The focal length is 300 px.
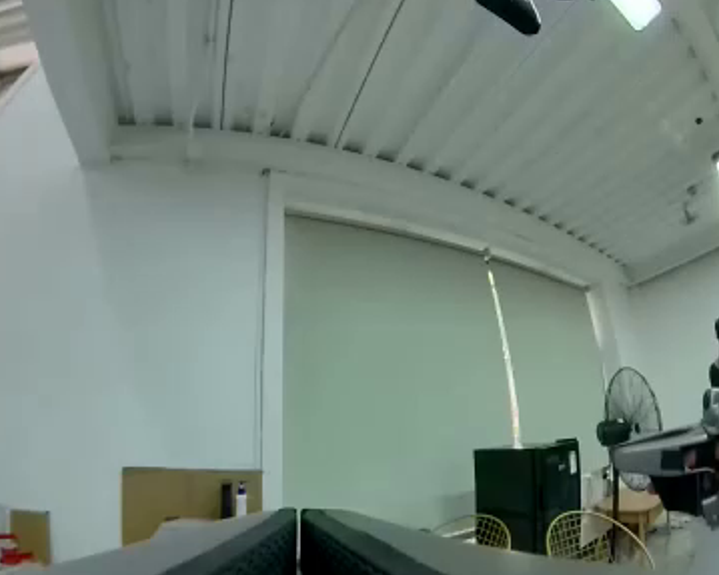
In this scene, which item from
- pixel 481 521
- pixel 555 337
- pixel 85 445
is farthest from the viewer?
pixel 555 337

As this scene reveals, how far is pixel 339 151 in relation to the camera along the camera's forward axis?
6.694ft

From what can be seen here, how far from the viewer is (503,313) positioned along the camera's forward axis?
8.165 feet

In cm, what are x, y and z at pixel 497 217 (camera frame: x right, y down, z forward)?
(115.0, -60.5, 255.0)

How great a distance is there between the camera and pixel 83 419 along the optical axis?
0.857 meters

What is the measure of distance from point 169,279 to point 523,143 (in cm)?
241.8

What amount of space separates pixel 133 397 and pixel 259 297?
0.775 meters

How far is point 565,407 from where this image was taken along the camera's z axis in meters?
2.422

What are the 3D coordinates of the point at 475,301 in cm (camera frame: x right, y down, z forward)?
(91.2, 8.9, 239.2)

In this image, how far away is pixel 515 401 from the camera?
215.4cm

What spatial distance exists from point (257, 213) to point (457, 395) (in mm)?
1705

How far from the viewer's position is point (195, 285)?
1353mm

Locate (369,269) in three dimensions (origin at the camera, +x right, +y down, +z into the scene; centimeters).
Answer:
(6.8, -12.1, 206.4)

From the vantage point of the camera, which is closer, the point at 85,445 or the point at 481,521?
the point at 85,445

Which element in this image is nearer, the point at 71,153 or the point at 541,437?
the point at 71,153

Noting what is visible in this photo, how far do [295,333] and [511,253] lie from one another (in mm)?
2149

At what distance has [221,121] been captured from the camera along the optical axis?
1.692 meters

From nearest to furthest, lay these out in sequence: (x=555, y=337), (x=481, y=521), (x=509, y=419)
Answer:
(x=481, y=521), (x=509, y=419), (x=555, y=337)

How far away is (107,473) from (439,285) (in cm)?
232.0

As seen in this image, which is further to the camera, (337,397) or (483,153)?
(483,153)

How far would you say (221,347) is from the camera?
4.186 feet

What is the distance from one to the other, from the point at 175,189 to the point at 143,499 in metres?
1.630

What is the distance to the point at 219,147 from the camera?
1.697 meters
